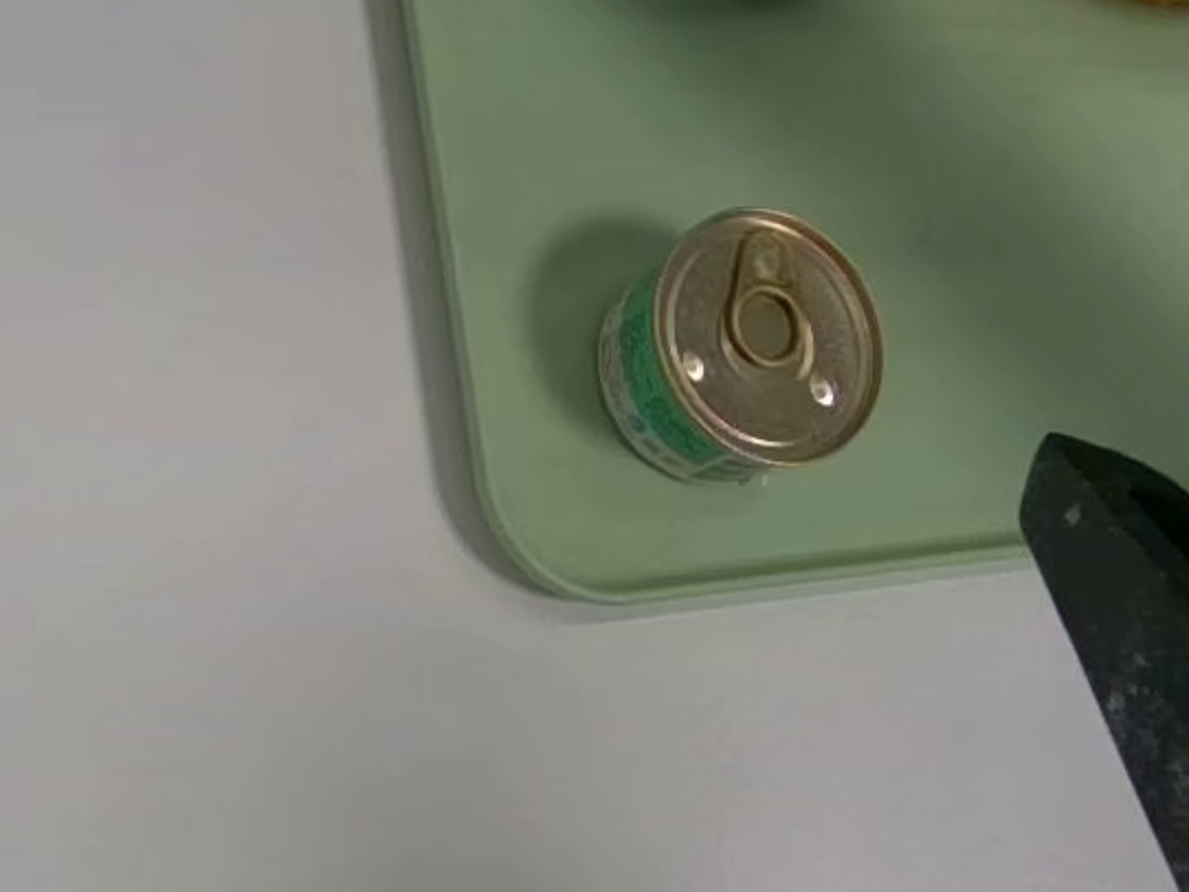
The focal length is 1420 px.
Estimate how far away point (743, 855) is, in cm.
36.1
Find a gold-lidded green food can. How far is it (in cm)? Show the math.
Position in the image: (743, 343)
Edge pixels: (640, 456), (848, 264)
Apparent span = sqrt((848 - 640)**2 + (456 - 264)**2) = 283 px
True span ~ 7.2 cm
Distance = focal length * true span / apparent span = 1420 * 7.2 / 283 = 36.1 cm
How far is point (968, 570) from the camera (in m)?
0.400
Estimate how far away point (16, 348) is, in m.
0.329
